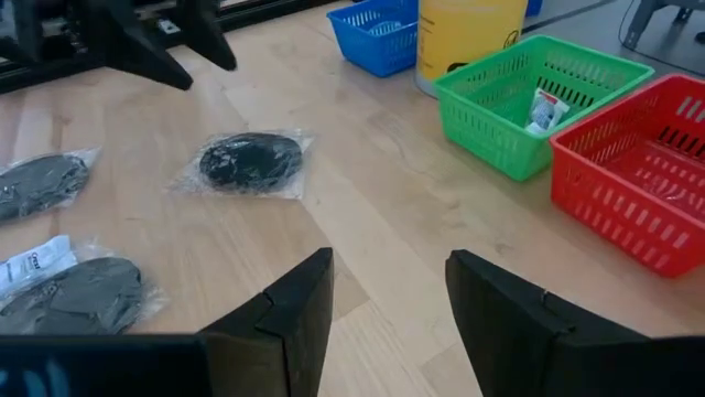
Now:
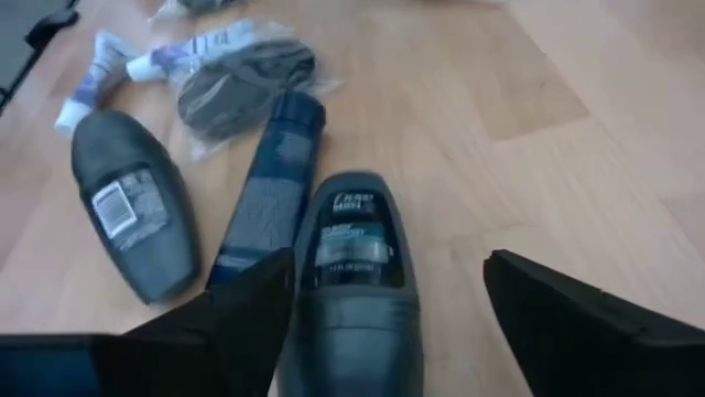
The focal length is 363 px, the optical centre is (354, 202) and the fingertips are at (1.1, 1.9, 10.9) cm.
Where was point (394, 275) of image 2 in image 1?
out of view
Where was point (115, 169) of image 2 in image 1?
out of view
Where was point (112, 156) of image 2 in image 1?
out of view
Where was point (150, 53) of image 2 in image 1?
out of view
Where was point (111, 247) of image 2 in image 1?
out of view
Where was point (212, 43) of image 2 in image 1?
[19, 271]
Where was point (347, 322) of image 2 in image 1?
out of view
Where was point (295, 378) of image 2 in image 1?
out of view
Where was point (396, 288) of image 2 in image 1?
out of view
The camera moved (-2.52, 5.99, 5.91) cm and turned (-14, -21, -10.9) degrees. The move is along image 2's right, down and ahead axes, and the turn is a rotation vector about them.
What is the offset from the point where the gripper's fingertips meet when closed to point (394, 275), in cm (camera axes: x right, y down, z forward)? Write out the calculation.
Same point in image 1: out of view, so can't triangulate
Depth: about 11.6 cm
Right of the camera = (x - centre x) * depth / focal length = (394 - 354) * 11.6 / 363 = 1.3 cm
Down from the camera = (y - centre y) * depth / focal length = (275 - 202) * 11.6 / 363 = 2.3 cm
Offset = (right, down, depth) - fingertips = (1.3, 2.3, 11.6) - (1.1, 1.9, 10.9) = (0.2, 0.4, 0.7) cm
Between the fingers? yes
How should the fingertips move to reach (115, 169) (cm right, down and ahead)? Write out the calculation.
Same point in image 1: out of view, so can't triangulate
Depth: about 17.2 cm
Right of the camera: about -11.5 cm
Down from the camera: about -1.6 cm
Offset = (right, down, depth) - fingertips = (-11.5, -1.6, 17.2) - (1.1, 1.9, 10.9) = (-12.6, -3.5, 6.3) cm
Between the fingers? no
